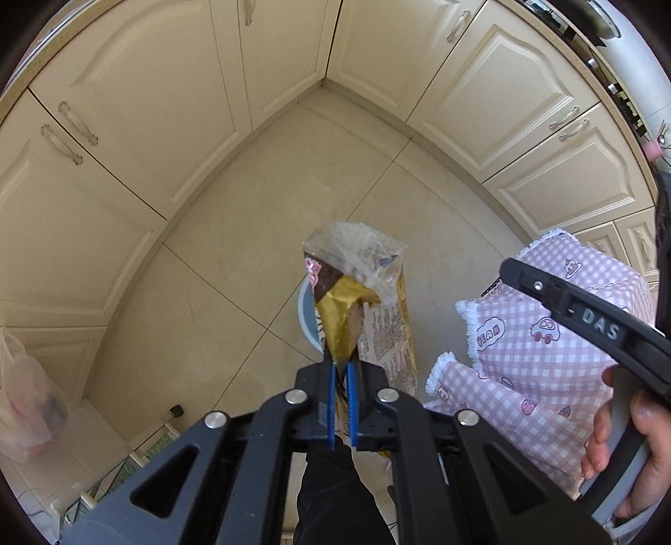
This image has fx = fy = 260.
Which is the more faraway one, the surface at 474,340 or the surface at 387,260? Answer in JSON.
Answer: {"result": "surface at 474,340"}
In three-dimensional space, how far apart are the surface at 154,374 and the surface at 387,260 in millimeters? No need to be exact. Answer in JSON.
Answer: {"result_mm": 940}
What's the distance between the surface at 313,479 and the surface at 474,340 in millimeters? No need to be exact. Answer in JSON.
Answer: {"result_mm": 472}
